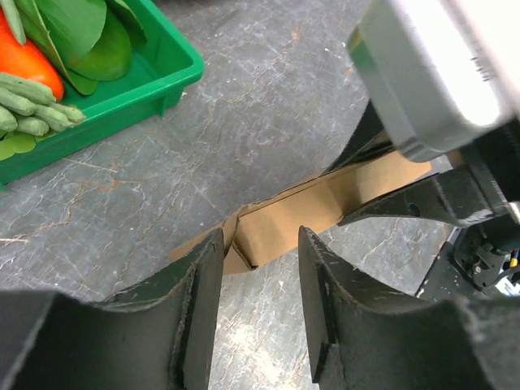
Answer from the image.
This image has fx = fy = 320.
(1) A crop window starts centred on the image; to bring it closer to the green crate near [166, 64], should it slide right or left?
Solution: left
(2) If an object at the centre and the green crate near [166, 64] were listed from left to right, would the green crate near [166, 64] be listed before or after the centre object?
Solution: before
(3) Of the left or right border of the picture, which does the carrot near [24, 61] sit nearer to?
Solution: left
